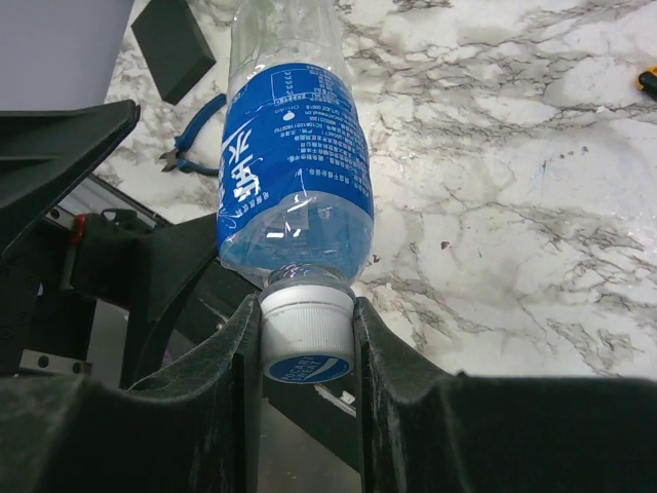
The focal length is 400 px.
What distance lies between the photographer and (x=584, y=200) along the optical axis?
366 millimetres

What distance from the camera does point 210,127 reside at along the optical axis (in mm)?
587

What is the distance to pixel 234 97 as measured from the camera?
15.9cm

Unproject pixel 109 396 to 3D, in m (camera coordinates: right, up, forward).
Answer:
(-0.022, -0.015, 0.040)

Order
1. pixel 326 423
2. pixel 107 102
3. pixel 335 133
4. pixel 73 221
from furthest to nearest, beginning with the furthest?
pixel 107 102 → pixel 326 423 → pixel 73 221 → pixel 335 133

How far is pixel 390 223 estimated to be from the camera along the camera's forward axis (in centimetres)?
45.4

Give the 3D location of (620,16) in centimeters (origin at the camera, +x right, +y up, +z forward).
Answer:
(25.9, 20.9, 35.7)

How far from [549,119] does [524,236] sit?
0.375ft

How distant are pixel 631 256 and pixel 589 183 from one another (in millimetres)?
74

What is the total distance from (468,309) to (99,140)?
35.9 centimetres

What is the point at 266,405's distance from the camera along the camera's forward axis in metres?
0.103

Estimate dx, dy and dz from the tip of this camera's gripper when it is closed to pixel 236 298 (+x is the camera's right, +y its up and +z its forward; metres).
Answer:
(-0.125, -0.048, 0.406)

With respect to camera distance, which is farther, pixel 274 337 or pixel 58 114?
pixel 58 114

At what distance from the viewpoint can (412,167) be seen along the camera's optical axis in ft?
1.455

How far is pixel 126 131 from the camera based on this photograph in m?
0.167

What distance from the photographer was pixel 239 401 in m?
0.079

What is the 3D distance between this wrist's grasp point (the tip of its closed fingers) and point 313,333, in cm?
3.2

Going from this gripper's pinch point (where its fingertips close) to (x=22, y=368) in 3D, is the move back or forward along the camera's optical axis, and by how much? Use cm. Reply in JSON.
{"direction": "forward", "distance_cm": 3.8}

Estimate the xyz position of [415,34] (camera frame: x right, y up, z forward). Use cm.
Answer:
(9.3, 24.0, 44.6)

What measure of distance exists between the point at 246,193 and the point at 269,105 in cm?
3.5

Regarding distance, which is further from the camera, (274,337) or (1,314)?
(1,314)

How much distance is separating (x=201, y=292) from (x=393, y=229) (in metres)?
0.301

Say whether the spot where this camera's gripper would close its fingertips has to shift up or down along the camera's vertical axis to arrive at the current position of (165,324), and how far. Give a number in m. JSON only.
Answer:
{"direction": "down", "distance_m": 0.026}

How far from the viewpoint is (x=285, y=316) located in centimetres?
11.9

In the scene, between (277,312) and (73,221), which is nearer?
(277,312)

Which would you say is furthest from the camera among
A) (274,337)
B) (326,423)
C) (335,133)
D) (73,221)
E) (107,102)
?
(107,102)

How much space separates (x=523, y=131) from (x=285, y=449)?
1.506ft
